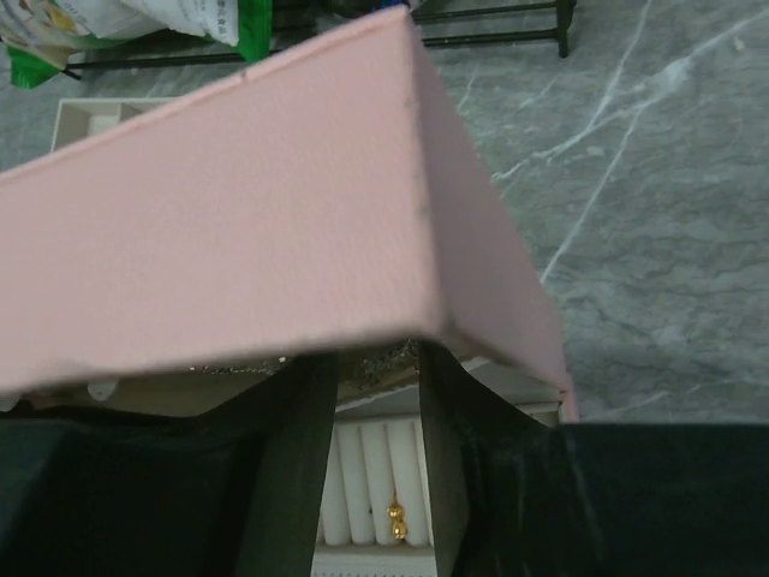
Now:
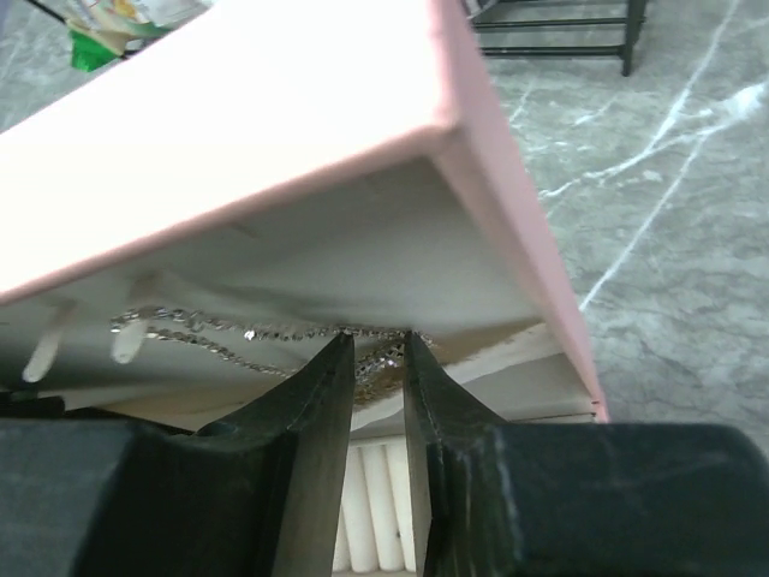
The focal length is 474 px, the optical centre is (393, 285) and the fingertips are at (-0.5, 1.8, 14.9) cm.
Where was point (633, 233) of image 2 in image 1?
[583, 207]
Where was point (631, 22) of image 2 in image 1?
[562, 6]
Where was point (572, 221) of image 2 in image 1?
[525, 201]
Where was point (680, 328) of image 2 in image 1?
[633, 293]
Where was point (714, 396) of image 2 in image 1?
[668, 354]
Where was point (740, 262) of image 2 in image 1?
[681, 226]
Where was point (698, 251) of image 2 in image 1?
[643, 219]
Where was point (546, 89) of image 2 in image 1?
[489, 75]
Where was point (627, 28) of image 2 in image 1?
[559, 12]
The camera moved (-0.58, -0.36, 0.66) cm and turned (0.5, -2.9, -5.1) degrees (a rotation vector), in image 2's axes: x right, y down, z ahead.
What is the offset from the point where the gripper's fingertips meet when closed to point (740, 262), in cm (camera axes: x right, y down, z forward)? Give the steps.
Match in image 1: (681, 226)
Lens distortion: small
With the camera's turn undone = (681, 226) rotated by (-0.5, 2.9, 5.1) degrees = (719, 256)
Shift in x = 719 - 740 = -21 px
Pixels from centre = 719 - 393 = 326 px
Depth = (focal length * move right - pixels from centre * move ahead) / shift = (474 * (-0.58) - 326 * 0.66) / (-21) = (-274.92 - 215.16) / (-21) = -490.08 / (-21) = 23.3 cm
Right of the camera ~ 17.3 cm
Down from the camera ~ -1.2 cm
From the fingertips = (right, down, depth) - fingertips = (17.3, -1.2, 23.3) - (-0.5, 1.8, 14.9) = (17.8, -3.0, 8.4) cm
Between the fingers? no
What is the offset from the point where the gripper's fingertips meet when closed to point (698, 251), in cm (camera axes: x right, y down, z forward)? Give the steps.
Match in image 1: (643, 219)
Lens distortion: small
With the camera's turn undone = (643, 219) rotated by (-0.5, 2.9, 5.1) degrees = (679, 246)
Shift in x = 679 - 698 = -19 px
Pixels from centre = 679 - 393 = 286 px
Depth = (focal length * move right - pixels from centre * move ahead) / shift = (474 * (-0.58) - 286 * 0.66) / (-19) = (-274.92 - 188.76) / (-19) = -463.68 / (-19) = 24.4 cm
Right of the camera ~ 15.9 cm
Down from the camera ~ -1.8 cm
From the fingertips = (right, down, depth) - fingertips = (15.9, -1.8, 24.4) - (-0.5, 1.8, 14.9) = (16.4, -3.6, 9.5) cm
Between the fingers? no
